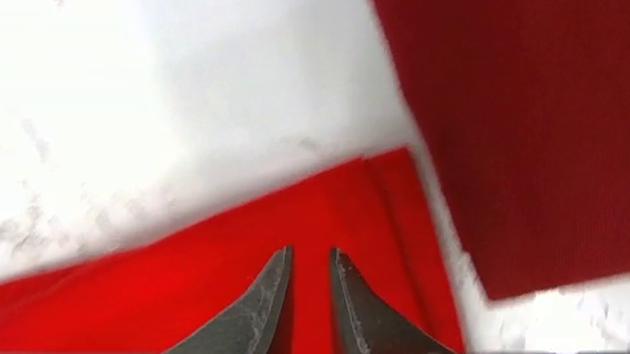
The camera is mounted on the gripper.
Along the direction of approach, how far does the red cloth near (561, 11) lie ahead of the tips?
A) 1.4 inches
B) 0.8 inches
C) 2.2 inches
B) 0.8 inches
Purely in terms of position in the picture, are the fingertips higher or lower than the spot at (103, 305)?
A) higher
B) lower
A) higher
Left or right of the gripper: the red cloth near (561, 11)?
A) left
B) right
B) right
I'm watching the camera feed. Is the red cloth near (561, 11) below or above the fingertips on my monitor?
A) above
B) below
A) above
